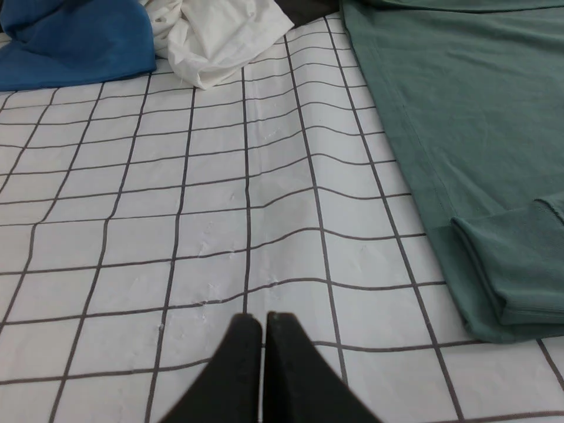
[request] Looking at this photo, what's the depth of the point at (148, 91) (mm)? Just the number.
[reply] 511
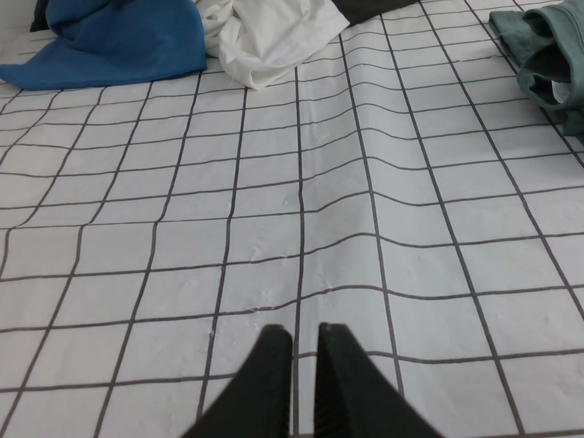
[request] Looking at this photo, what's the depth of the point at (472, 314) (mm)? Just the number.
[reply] 277
